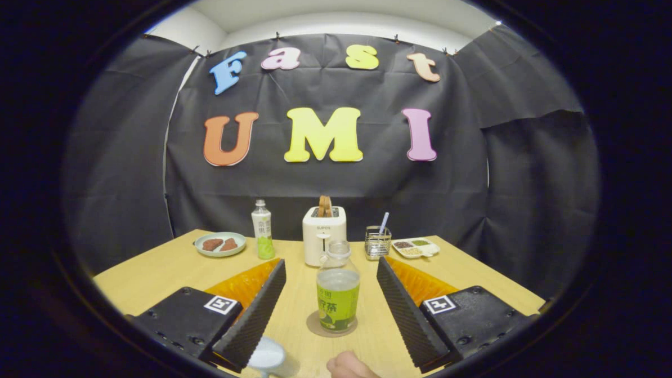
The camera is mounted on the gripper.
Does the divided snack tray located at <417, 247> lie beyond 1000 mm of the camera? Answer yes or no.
No
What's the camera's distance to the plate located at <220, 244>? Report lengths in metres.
0.546 m
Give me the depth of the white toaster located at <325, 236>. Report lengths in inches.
18.1 in
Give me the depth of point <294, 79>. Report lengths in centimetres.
75.5 cm
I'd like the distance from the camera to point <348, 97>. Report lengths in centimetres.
77.3 cm
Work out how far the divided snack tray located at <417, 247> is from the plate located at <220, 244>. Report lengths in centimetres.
72.5 cm
